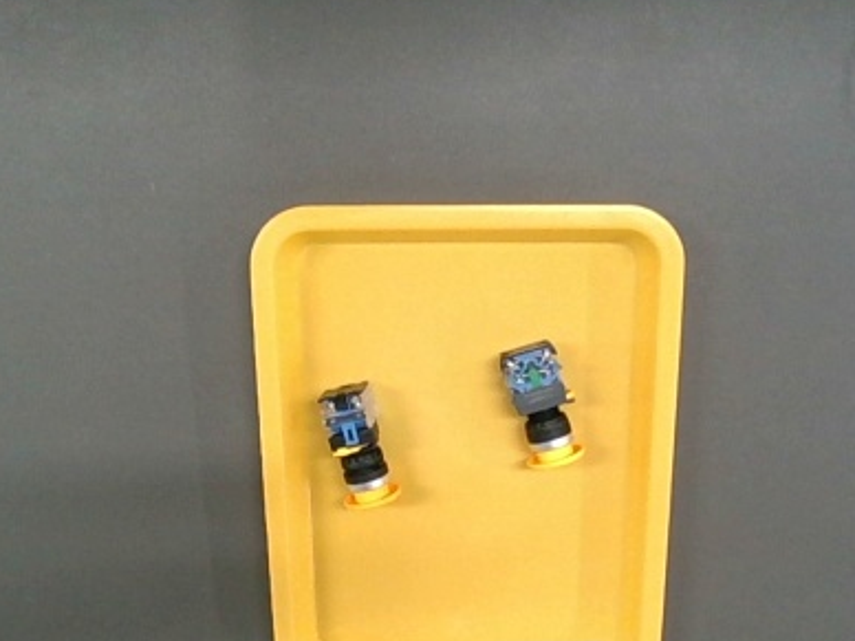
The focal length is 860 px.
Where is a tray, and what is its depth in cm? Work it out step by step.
Position in the image: (507, 582)
Edges: (263, 451), (673, 451)
Size in the image = 673 − 263 = 410 px
Physical size ≈ 26.4 cm
Depth = focal length × physical size ÷ size in the image = 860 × 26.4 ÷ 410 = 55.4 cm
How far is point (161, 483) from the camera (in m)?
0.59
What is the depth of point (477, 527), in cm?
58.9
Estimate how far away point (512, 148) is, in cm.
52.6
